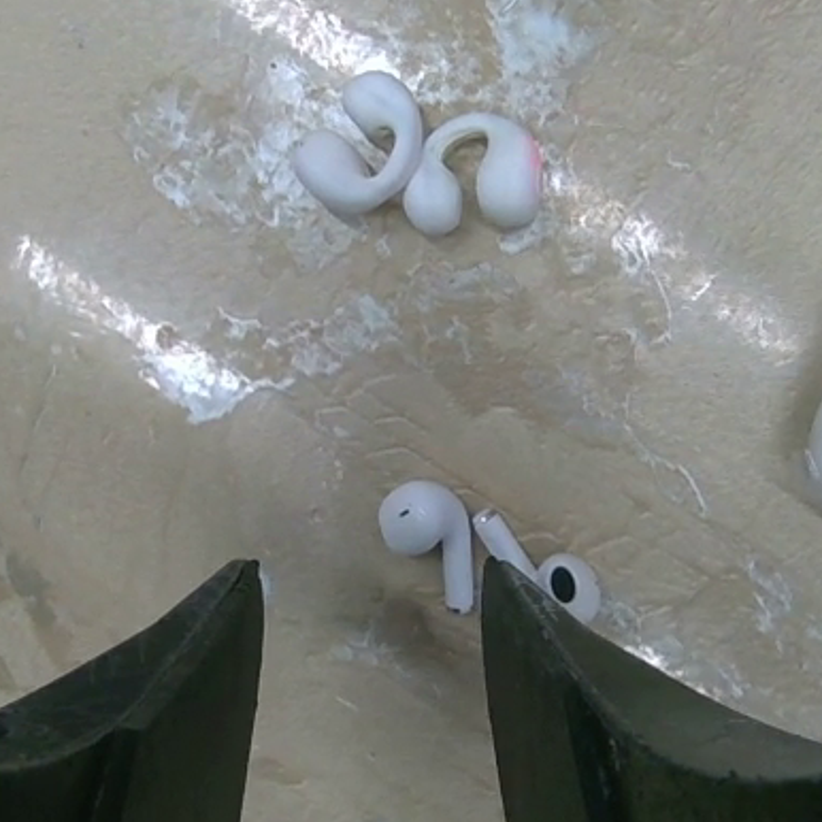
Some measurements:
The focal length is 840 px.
the white earbud at [424, 516] from gripper fingertips: 3.7 cm.
